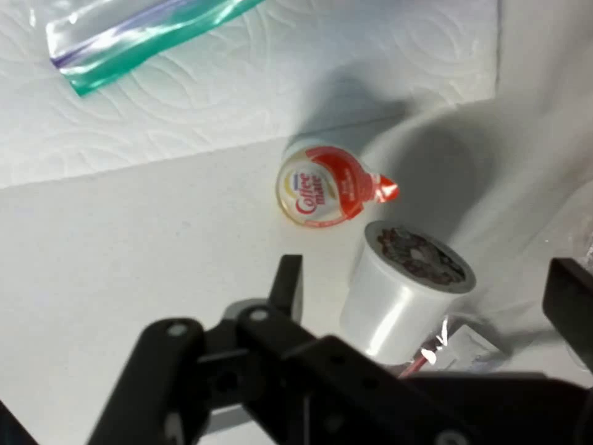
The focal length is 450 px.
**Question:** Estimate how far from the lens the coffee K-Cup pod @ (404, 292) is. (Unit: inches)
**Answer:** 6 inches

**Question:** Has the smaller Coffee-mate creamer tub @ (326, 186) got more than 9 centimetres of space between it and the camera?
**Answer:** yes

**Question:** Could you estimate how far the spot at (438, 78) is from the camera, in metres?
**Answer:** 0.18 metres

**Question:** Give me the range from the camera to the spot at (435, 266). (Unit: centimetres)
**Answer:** 18 centimetres

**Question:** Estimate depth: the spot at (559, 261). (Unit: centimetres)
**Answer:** 14 centimetres

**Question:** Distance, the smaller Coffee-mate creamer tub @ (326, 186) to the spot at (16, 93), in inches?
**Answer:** 5 inches

